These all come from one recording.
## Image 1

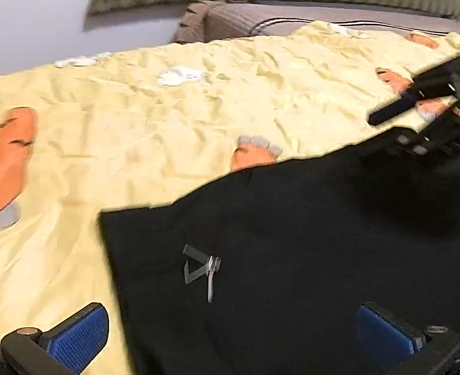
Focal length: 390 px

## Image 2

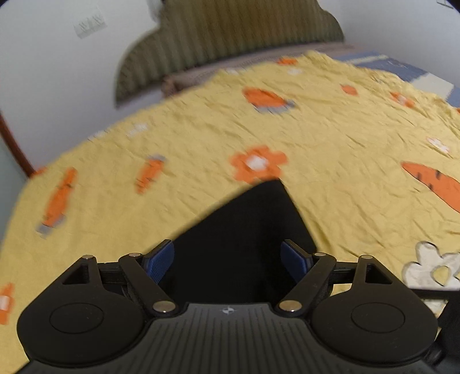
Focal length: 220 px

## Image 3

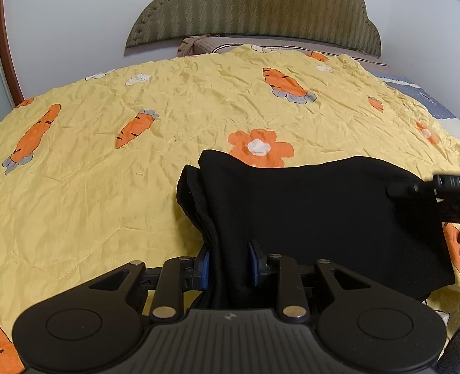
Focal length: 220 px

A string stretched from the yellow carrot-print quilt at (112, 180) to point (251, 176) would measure 175 millimetres.
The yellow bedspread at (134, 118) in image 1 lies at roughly 423 millimetres from the camera.
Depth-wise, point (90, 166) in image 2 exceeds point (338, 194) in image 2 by 194 millimetres.
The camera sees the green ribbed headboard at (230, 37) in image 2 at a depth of 1168 millimetres.
